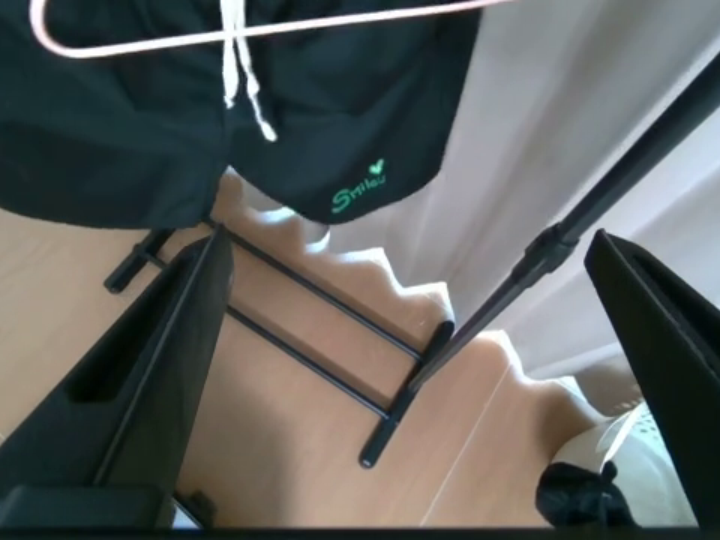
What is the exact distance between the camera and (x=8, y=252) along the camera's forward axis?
1.265 m

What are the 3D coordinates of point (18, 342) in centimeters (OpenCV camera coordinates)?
(-81.9, 17.5, 117.8)

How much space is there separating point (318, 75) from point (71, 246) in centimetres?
110.8

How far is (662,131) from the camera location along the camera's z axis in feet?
0.896

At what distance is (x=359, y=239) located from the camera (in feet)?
3.963

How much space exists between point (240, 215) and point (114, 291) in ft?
1.231

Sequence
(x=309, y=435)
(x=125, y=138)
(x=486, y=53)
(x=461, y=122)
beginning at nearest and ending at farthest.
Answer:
(x=125, y=138) < (x=486, y=53) < (x=461, y=122) < (x=309, y=435)

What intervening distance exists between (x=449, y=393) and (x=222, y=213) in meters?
0.778

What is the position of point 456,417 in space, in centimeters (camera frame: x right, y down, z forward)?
(23.9, 36.4, 118.3)

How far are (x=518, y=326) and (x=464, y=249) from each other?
0.819 feet

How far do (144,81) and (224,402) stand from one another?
896 millimetres

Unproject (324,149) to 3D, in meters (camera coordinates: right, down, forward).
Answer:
(-0.039, -0.135, 0.548)

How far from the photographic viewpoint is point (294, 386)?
3.898 ft

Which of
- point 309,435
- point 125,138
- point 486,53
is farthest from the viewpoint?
point 309,435

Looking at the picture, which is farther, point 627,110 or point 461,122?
point 461,122

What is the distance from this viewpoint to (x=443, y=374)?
1221mm

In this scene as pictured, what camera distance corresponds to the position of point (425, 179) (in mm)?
709

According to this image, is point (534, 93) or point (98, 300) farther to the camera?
point (98, 300)

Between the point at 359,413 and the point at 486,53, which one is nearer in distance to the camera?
the point at 486,53

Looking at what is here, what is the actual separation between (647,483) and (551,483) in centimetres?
40.6

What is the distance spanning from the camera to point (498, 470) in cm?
114.0

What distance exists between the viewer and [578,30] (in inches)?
20.20

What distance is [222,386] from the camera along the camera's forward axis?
1.175 metres
